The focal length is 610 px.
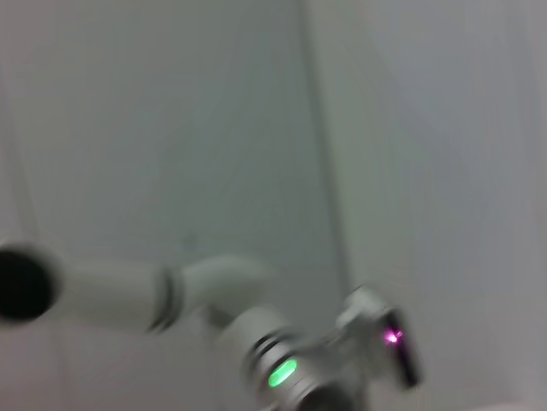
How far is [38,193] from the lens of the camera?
1373mm

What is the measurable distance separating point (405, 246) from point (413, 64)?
31.7cm

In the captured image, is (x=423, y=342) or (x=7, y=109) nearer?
(x=423, y=342)

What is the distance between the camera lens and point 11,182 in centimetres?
136.4

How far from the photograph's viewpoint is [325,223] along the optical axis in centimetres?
143.6

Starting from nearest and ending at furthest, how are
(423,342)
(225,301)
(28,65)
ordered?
(225,301)
(423,342)
(28,65)

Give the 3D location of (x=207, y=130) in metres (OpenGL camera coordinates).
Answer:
(-0.150, 0.169, -1.387)

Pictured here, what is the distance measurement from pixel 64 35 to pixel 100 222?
1.352 ft

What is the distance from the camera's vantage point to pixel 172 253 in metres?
1.42

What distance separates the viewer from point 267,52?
1.38 metres

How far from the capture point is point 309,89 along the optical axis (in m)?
1.40

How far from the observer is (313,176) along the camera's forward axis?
4.657 ft

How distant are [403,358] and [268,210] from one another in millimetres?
953

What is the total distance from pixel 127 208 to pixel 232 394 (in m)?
0.52

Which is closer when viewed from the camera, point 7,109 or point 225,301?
point 225,301

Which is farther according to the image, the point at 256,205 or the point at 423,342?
the point at 256,205

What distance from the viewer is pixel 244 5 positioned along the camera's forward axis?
4.471 feet

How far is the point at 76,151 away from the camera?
4.479 feet

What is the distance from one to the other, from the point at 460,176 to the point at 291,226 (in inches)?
25.39

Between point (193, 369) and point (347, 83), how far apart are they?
0.77 metres

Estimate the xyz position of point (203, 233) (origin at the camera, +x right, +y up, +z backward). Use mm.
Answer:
(-163, -66, -1419)

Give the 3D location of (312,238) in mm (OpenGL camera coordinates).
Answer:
(92, -79, -1439)

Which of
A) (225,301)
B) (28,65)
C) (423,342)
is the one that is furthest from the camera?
(28,65)
